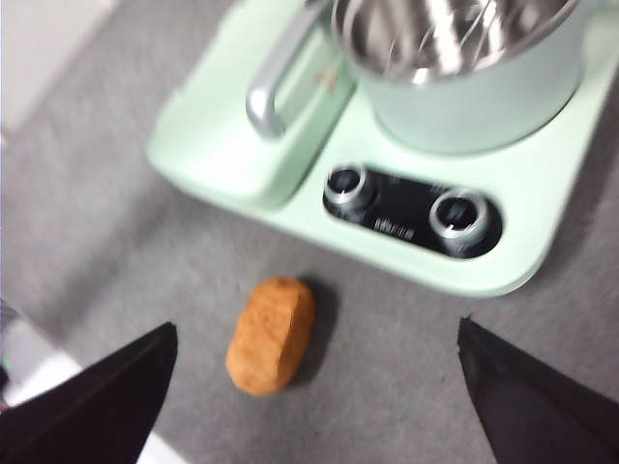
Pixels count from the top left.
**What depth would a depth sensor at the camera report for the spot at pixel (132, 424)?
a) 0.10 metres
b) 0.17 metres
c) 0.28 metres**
a

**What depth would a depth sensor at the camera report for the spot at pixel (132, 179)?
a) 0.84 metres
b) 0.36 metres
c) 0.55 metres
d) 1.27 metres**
c

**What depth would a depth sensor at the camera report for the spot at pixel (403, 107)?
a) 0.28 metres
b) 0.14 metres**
a

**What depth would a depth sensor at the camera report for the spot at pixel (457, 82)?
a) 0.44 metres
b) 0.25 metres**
b

